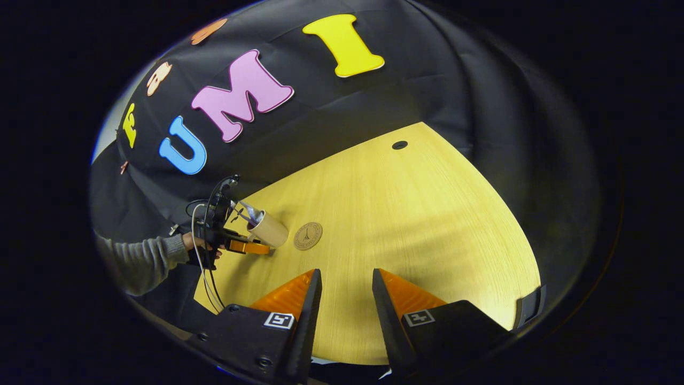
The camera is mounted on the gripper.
extra depth of the cup at (269, 230) over the desktop at (428, 213):
13 centimetres.
farthest of pixel (297, 179) and pixel (346, 210):
Pixel (297, 179).
measured depth of pixel (227, 107):
44 centimetres.
measured depth of pixel (413, 231):
27 centimetres.
camera depth of pixel (296, 177):
71 centimetres.
camera-to-pixel (296, 300) distance:
9 centimetres.
